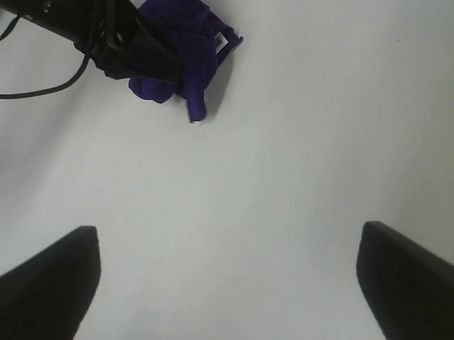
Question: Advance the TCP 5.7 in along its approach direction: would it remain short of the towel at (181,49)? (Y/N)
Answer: Y

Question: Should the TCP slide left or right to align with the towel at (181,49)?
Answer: left

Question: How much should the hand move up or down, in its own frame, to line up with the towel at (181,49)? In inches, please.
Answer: up by 1.7 in

